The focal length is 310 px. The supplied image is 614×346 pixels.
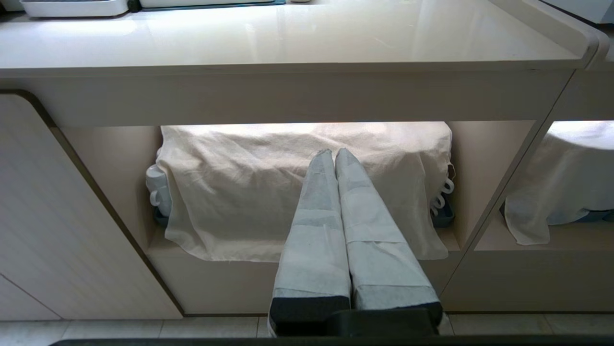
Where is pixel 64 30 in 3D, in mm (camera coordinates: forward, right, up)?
(573, -448, 271)

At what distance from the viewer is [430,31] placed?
527 millimetres

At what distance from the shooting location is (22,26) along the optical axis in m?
0.593

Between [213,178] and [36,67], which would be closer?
[36,67]

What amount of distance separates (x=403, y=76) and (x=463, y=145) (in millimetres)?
403

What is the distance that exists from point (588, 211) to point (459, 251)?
35.9 cm

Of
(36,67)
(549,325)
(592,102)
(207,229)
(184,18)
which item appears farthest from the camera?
(549,325)

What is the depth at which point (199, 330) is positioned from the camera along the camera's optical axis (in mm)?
1043

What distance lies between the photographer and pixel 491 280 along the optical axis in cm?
90.0

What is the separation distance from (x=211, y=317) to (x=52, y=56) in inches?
34.84

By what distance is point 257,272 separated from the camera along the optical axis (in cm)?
84.9

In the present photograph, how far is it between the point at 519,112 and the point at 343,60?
0.313 m

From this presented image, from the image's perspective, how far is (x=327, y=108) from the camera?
1.639 feet

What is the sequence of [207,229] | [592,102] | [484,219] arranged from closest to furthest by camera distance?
[592,102] < [484,219] < [207,229]

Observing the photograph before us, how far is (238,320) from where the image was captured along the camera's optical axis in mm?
1061

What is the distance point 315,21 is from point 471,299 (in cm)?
93.8

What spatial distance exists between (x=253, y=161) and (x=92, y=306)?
29.13 inches

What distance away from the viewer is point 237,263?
823 millimetres

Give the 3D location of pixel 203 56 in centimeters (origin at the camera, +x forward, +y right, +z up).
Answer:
(46.5, -15.5, 18.0)

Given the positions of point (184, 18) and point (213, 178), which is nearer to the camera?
point (184, 18)

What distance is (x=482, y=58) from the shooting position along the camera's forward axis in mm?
445

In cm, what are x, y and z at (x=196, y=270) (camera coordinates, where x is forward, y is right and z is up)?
(85.6, -30.3, -25.4)
